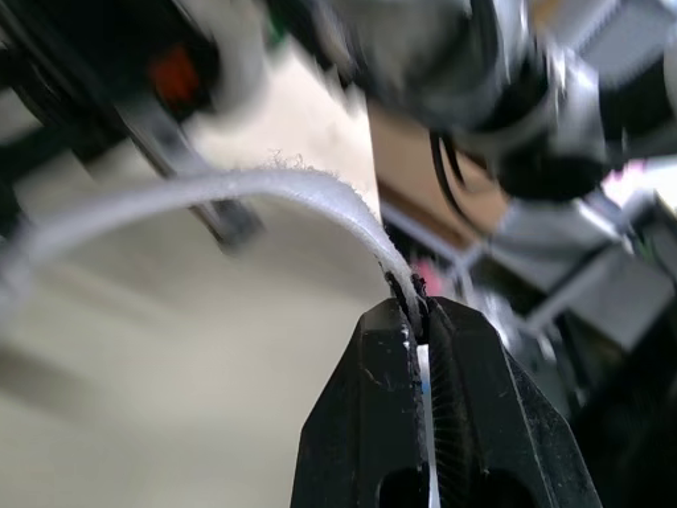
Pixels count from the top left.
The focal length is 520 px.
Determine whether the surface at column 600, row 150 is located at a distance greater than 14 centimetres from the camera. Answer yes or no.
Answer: yes
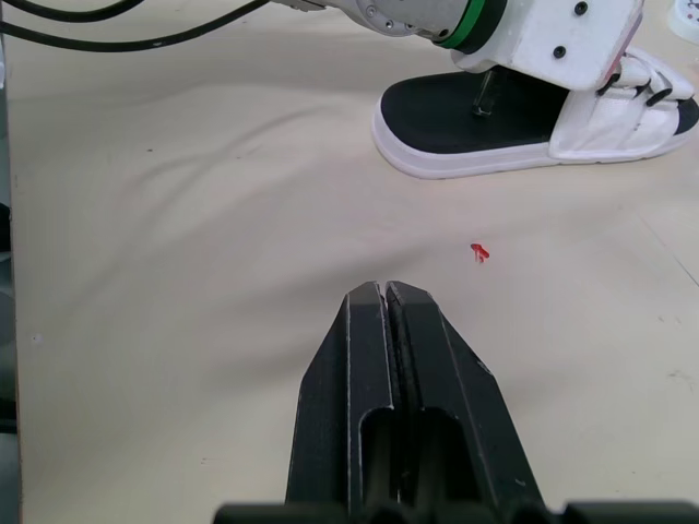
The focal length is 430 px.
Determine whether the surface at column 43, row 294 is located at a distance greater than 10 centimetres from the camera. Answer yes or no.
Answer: yes
